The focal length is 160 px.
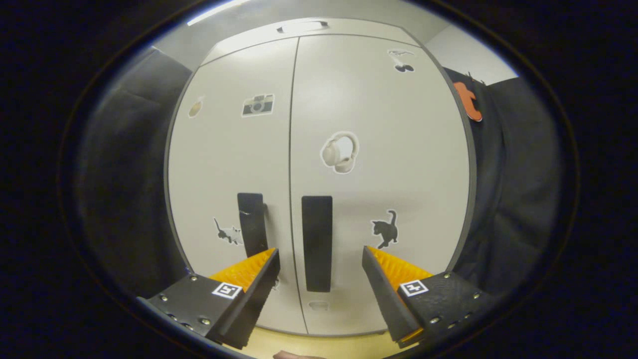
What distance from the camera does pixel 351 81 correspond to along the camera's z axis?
178 mm

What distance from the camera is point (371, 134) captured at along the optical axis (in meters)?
0.18

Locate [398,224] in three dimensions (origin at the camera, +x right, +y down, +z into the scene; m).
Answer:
(0.103, 0.060, 0.185)

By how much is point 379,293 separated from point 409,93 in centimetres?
26.9

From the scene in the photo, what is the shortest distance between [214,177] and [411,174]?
27.6cm

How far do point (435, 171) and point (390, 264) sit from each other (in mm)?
151

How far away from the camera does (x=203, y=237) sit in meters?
0.21

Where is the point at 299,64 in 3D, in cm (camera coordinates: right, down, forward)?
(-3.2, -21.1, 18.3)

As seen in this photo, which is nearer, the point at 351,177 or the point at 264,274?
the point at 264,274

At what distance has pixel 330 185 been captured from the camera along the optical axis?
189mm

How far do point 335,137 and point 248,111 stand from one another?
13.2cm

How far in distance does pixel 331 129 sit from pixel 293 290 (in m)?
0.28

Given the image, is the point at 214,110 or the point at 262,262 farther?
the point at 214,110

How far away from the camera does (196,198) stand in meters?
0.21

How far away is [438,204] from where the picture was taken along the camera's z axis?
0.18m

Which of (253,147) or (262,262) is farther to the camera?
(253,147)

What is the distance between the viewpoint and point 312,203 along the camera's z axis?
0.16 m

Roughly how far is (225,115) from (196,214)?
0.19 m

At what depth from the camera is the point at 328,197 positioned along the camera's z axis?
0.16 meters

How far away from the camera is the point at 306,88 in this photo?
0.18m

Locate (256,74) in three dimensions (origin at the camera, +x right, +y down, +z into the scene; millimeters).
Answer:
(-105, -203, 189)
